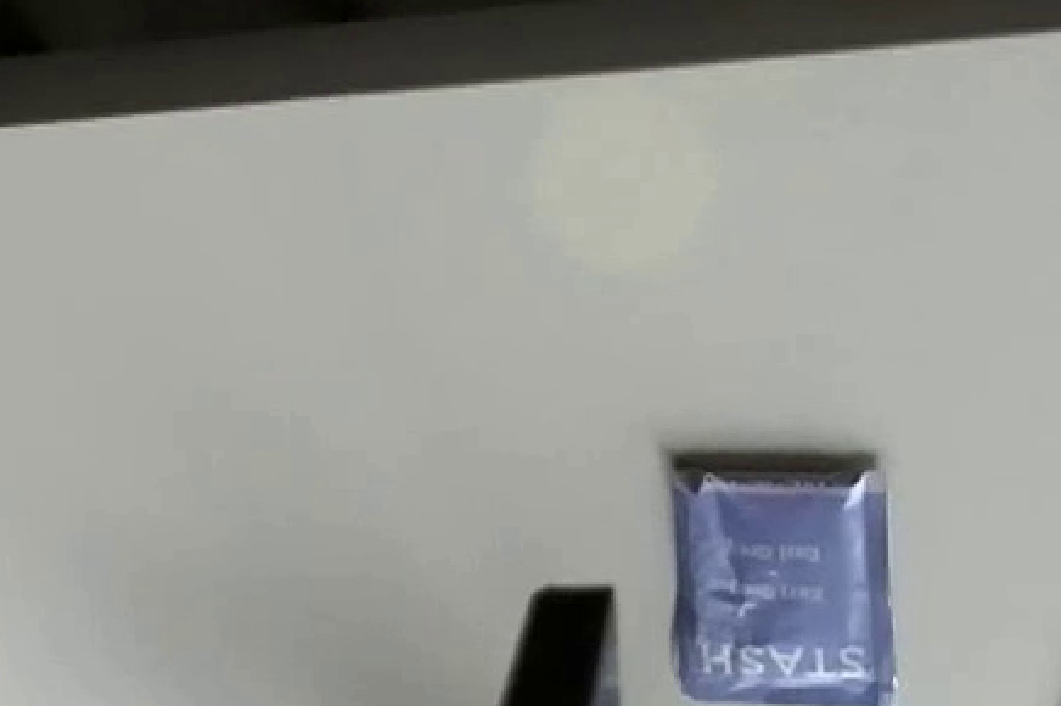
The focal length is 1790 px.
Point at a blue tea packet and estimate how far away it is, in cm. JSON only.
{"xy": [782, 590], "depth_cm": 50.0}
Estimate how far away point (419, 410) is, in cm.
50.2
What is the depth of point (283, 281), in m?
0.493
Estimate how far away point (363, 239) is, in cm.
48.2
